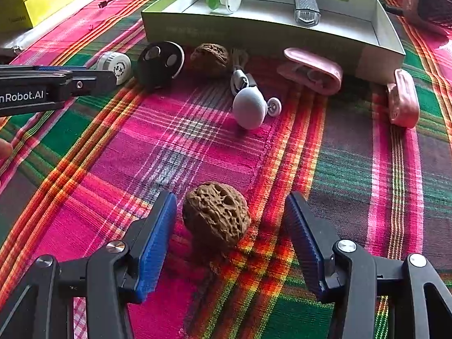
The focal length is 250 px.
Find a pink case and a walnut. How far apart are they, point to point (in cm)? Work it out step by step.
Pink case: at (315, 72), depth ≈ 17.5 cm
Walnut: at (214, 209), depth ≈ 10.4 cm
Gap across the image ≈ 10.4 cm
Depth gap = 17.5 - 10.4 = 7.1 cm
Distance = √(gap across the image² + depth gap²) = √(10.4² + 7.1²) = 12.6 cm
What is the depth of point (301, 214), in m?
0.10
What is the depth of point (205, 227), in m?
0.10
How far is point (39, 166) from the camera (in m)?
0.15
